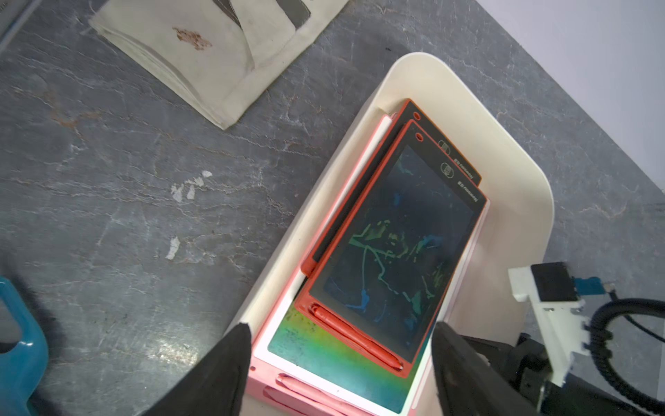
Input: Turn the image a quarter turn anticlockwise: which of the red-framed tablet or the work glove is then nearer the left-hand edge?
Output: The work glove
Input: If a finger tracing straight across the picture must touch the red-framed tablet before the work glove, does it start from the left or right?
Output: Right
Input: In the camera image, which way should you move to go from the red-framed tablet toward the work glove, left or right?
Output: Left
